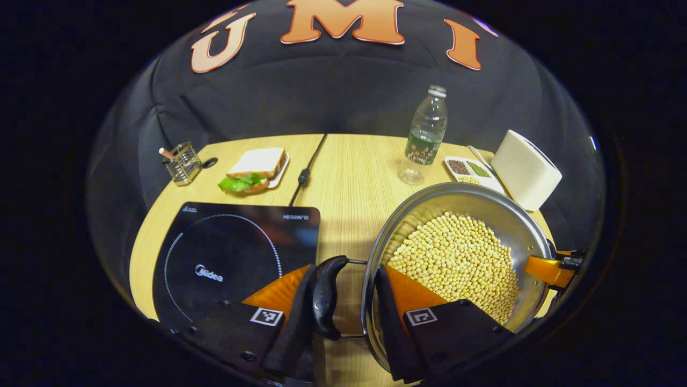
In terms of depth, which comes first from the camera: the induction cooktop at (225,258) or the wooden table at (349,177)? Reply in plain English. Of the induction cooktop at (225,258) and the wooden table at (349,177), the camera is closer to the induction cooktop.
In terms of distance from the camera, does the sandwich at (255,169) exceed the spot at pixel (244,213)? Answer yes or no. yes
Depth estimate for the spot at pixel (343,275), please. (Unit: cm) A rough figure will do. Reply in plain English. The z-distance from the camera to the spot at pixel (343,275) is 18 cm.
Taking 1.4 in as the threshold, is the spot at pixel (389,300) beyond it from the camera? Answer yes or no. yes
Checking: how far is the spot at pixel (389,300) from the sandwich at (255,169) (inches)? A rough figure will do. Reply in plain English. A straight line from the spot at pixel (389,300) to the sandwich at (255,169) would be 12 in long.
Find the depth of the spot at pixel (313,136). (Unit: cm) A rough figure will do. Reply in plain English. Seen from the camera, the spot at pixel (313,136) lies at a depth of 48 cm.
